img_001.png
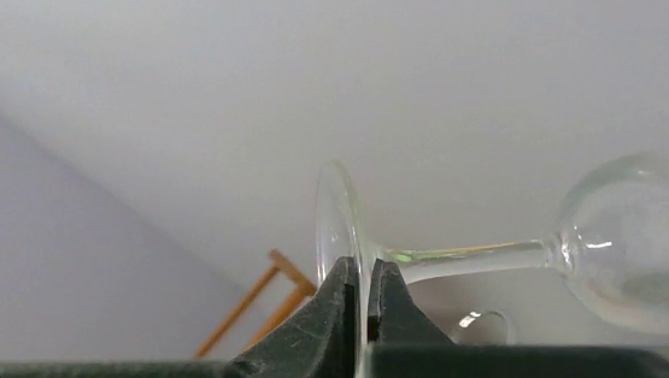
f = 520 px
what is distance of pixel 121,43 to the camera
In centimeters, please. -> 54.2 cm
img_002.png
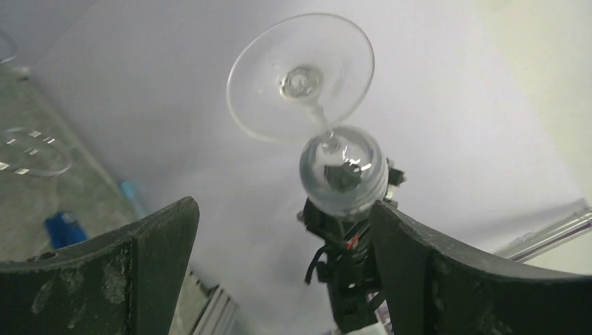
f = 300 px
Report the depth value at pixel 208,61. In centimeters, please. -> 66.7 cm
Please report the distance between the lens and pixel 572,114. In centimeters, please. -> 73.9 cm
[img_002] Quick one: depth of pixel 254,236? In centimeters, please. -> 76.6 cm
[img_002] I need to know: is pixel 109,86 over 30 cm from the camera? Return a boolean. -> True
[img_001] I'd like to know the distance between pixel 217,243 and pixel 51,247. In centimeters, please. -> 21.9 cm
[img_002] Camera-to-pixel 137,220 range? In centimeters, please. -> 71.4 cm
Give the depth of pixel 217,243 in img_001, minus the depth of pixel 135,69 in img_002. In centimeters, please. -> 12.5 cm
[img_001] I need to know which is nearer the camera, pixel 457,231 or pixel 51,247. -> Pixel 457,231
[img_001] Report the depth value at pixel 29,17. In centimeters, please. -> 56.9 cm
